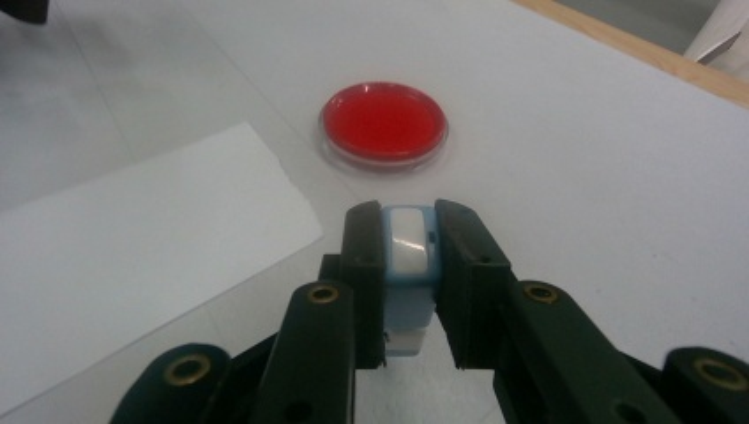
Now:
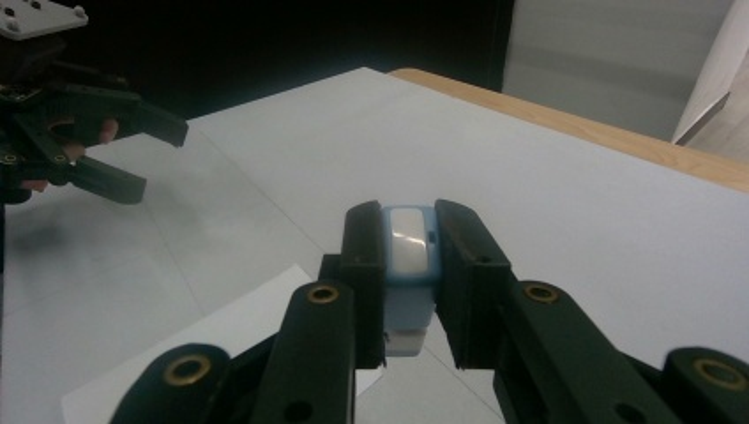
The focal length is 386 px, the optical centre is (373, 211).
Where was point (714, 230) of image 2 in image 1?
[700, 138]
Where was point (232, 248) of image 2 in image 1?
[175, 99]
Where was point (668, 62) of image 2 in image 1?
out of view
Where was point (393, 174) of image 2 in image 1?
[370, 43]
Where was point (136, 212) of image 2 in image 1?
[62, 49]
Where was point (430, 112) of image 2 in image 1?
out of view
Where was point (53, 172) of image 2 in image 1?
out of view
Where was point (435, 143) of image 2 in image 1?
[423, 18]
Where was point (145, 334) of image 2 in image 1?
[65, 177]
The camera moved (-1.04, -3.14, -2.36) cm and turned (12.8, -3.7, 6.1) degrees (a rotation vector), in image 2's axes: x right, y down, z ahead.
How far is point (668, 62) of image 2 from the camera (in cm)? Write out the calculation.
In image 1: out of view, so can't triangulate
Depth ≈ 132.2 cm
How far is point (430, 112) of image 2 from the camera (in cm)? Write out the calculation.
In image 1: out of view, so can't triangulate
Depth ≈ 48.2 cm
